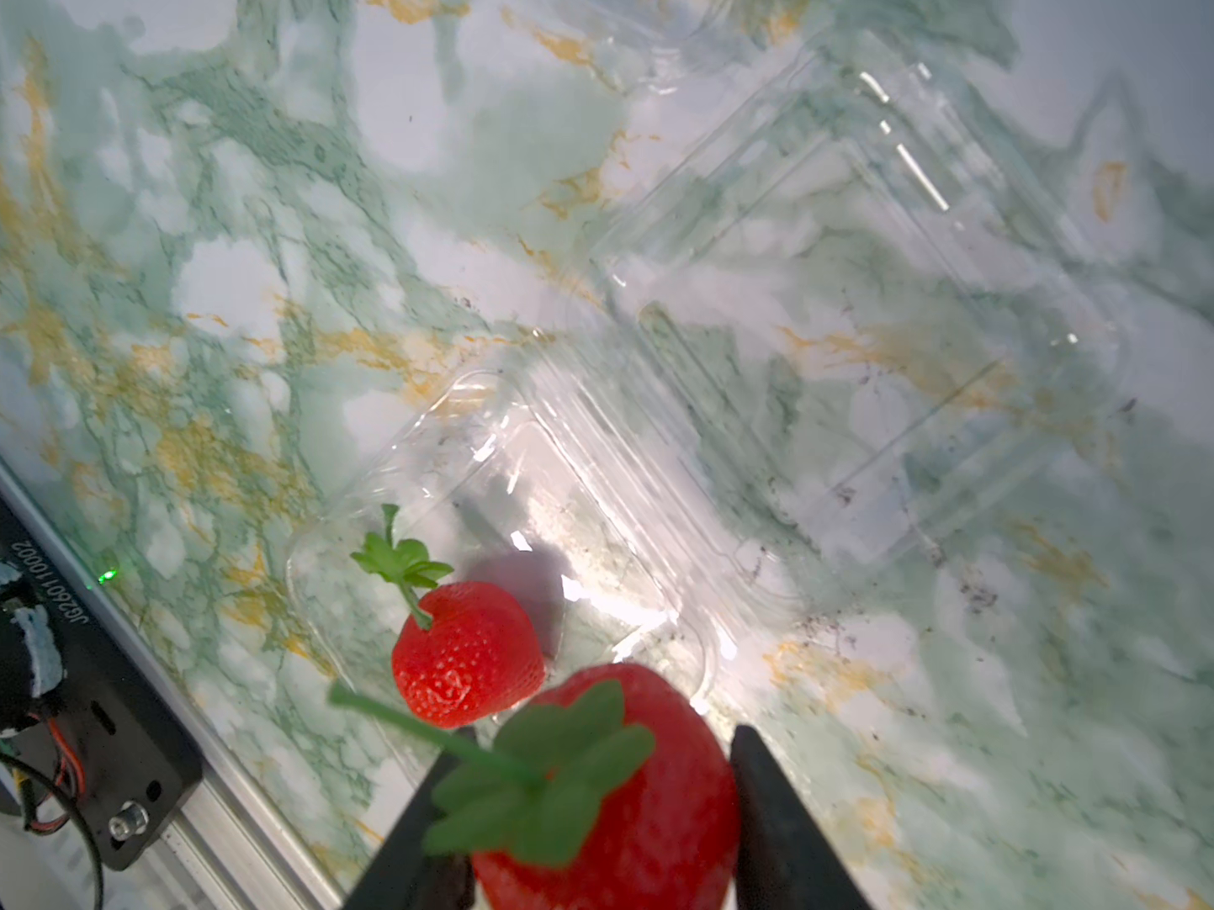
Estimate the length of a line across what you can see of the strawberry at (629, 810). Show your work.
Actual size ≈ 3.9 cm
Edges: (438, 821), (737, 804)
Size in the image = √((737 - 438)² + (821 - 804)²) = 299 px
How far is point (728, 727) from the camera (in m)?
0.165
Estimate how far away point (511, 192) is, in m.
0.166
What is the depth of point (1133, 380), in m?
0.132
